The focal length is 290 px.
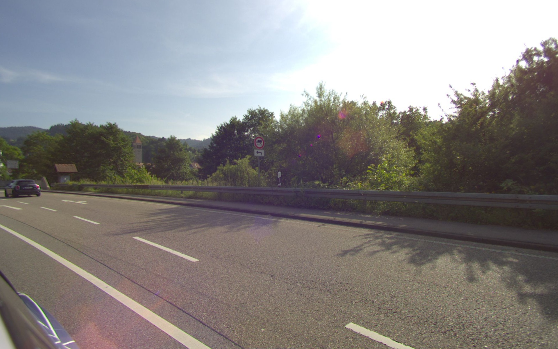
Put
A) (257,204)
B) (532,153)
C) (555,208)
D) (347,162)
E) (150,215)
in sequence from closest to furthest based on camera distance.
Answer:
(555,208)
(532,153)
(150,215)
(257,204)
(347,162)

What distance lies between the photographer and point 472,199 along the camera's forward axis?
7.26 meters

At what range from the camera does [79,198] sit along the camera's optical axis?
70.5 feet

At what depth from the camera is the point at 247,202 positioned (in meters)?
13.2

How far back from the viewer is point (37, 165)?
2240 inches

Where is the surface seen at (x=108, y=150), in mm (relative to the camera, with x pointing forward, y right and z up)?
(47162, -26958, 3589)

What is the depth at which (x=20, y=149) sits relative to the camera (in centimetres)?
5278

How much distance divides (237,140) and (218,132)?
11.9 feet

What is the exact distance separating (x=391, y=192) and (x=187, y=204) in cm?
910

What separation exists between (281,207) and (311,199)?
1281 millimetres

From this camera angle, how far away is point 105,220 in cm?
1001

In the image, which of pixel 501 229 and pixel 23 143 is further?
pixel 23 143

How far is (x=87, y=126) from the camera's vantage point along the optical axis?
50.6 m

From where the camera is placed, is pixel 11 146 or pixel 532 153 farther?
pixel 11 146

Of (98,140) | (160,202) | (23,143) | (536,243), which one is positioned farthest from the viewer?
(23,143)

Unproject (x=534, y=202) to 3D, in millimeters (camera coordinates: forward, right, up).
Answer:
(6474, 5811, -623)

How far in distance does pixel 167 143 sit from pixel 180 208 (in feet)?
119

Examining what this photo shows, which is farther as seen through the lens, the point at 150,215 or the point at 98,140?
the point at 98,140

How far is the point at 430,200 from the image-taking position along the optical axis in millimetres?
7927

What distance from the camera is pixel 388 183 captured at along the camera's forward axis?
35.0ft

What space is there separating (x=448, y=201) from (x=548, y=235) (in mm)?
2097

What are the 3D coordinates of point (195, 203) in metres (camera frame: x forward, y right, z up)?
(14.58, -3.97, -1.44)

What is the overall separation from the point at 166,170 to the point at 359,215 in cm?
3784
